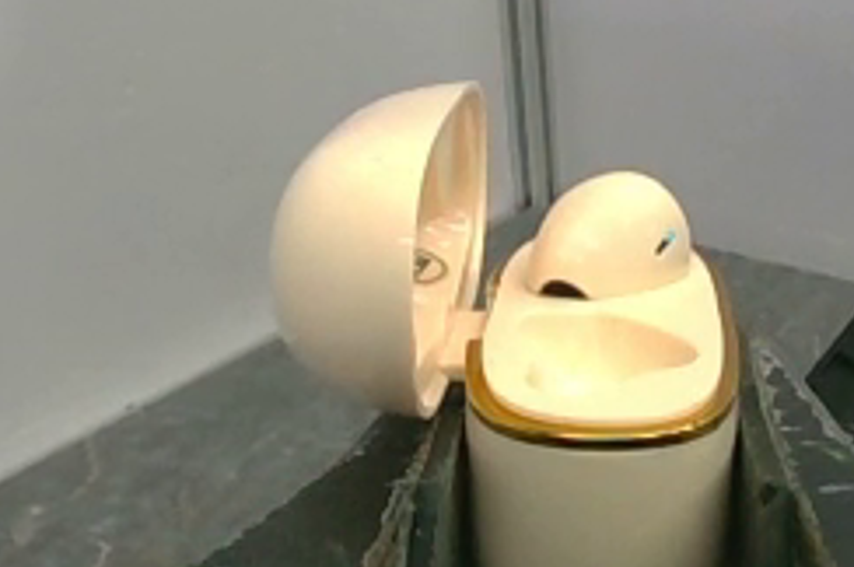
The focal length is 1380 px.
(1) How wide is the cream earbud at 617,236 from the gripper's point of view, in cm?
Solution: 1.4 cm
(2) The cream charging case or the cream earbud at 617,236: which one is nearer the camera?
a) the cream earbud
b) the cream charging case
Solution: b)
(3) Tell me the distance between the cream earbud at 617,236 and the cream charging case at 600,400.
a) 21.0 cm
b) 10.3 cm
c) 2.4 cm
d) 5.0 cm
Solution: c)
